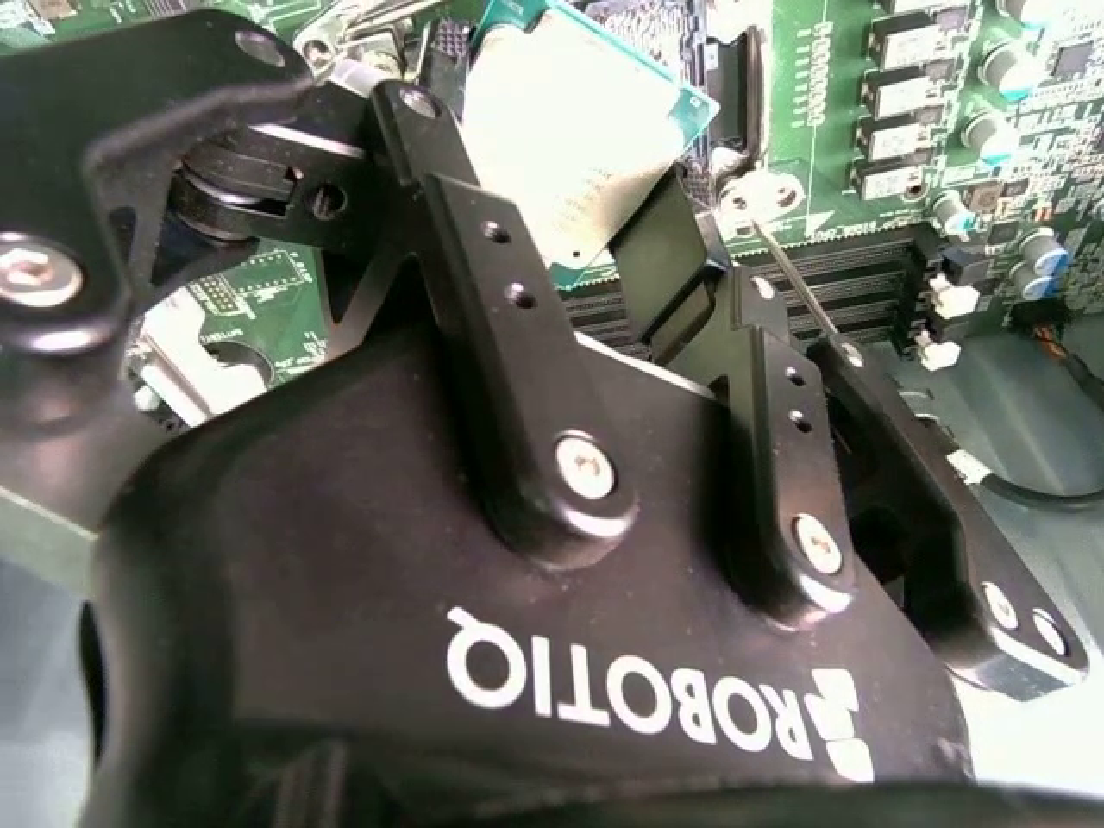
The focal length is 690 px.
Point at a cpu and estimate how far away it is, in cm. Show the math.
Position in the image: (578, 130)
Edge pixels: (478, 59), (645, 195)
Size in pixels = √((645 − 478)² + (195 − 59)²) = 215 px
Physical size ≈ 4.5 cm
Depth = focal length × physical size / size in pixels = 690 × 4.5 / 215 = 14.4 cm
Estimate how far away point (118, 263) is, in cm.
6.7
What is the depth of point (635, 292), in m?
0.15
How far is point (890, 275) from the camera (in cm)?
18.1
